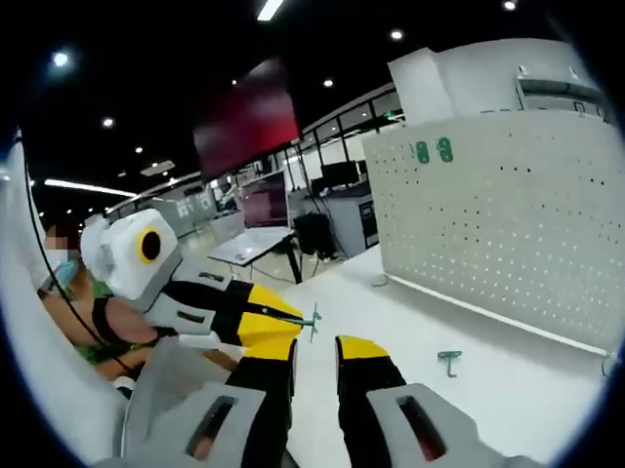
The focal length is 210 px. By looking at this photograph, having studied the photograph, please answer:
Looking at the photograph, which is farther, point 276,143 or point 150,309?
point 276,143

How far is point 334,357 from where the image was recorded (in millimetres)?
333

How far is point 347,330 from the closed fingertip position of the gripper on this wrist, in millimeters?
303

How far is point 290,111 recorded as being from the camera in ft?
1.776

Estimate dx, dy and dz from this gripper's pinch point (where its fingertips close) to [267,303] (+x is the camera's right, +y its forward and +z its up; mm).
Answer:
(-50, 29, 5)

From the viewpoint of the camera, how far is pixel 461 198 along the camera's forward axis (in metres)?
0.295

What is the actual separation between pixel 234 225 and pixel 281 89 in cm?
380.7

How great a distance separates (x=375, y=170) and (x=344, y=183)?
2.578 metres

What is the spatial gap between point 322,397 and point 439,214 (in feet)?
1.270

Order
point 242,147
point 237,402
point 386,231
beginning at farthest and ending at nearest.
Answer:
point 242,147
point 386,231
point 237,402

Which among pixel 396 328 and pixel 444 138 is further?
pixel 396 328

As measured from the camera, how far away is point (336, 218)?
2579mm

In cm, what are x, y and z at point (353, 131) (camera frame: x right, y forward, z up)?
(80.7, 400.4, 240.2)

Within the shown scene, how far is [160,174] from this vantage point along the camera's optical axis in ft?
14.941

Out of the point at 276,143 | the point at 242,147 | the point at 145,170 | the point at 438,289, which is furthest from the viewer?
the point at 145,170

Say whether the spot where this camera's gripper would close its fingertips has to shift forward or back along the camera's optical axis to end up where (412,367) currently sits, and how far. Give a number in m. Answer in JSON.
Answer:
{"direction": "forward", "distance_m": 0.136}

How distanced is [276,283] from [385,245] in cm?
201.9

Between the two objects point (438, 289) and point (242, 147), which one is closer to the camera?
point (438, 289)

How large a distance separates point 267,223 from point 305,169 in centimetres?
478.8

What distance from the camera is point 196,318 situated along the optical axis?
0.133 meters

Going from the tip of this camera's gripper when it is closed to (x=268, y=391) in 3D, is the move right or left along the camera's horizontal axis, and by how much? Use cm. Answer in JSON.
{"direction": "left", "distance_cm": 2.7}

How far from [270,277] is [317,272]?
63.4cm

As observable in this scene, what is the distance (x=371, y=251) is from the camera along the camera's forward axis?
0.744m

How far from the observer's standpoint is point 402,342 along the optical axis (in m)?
0.322

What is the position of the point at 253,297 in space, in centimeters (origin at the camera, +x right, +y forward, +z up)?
(-5.1, 15.9, -4.6)

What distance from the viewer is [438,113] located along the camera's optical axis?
5.882ft

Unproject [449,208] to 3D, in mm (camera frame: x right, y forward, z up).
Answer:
(250, 325, 61)
